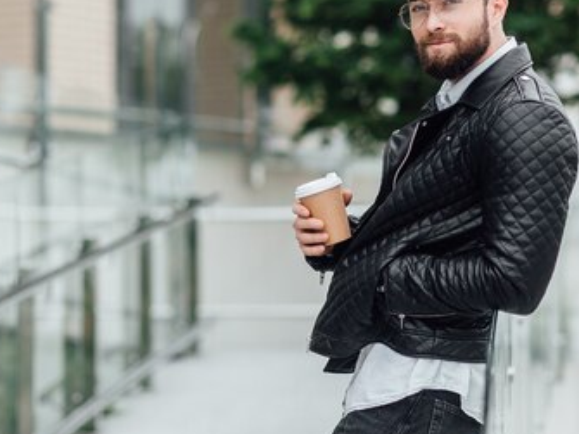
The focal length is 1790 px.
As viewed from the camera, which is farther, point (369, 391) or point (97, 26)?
point (97, 26)

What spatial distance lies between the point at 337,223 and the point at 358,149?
6.76 m

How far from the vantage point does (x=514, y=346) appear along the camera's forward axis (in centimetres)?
508

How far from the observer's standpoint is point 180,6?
38.7ft

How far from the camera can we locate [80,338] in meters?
7.55

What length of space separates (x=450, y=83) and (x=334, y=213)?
0.33m

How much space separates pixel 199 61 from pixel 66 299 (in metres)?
4.38

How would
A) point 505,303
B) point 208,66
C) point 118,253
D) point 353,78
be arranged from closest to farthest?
1. point 505,303
2. point 118,253
3. point 353,78
4. point 208,66

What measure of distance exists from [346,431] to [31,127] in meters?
7.09

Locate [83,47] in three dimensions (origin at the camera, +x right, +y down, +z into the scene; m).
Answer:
(-1.25, -1.03, 10.83)

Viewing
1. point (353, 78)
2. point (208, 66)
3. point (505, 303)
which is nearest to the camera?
point (505, 303)

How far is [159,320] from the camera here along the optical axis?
8.70 meters

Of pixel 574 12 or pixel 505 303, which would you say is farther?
pixel 574 12

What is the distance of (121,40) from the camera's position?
11.1m

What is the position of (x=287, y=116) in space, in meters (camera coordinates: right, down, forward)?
(-0.01, -0.71, 12.73)

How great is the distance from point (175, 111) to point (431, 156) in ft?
25.7

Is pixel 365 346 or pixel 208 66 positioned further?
pixel 208 66

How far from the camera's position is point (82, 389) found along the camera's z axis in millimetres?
7508

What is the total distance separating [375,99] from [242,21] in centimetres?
106

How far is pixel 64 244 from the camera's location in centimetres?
806

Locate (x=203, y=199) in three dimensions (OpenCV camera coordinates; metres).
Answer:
(-0.43, -0.09, 8.85)

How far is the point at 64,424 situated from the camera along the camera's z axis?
7.15 metres

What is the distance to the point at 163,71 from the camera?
36.3 feet
